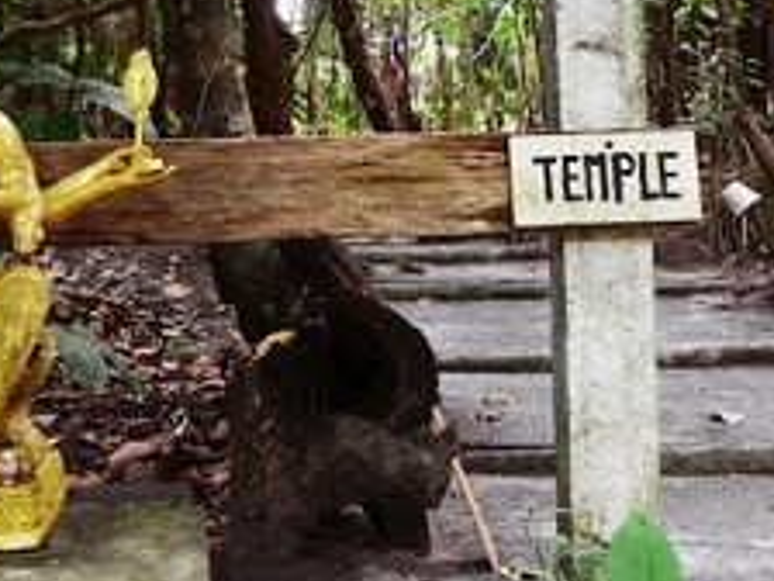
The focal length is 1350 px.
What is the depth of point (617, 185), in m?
2.625
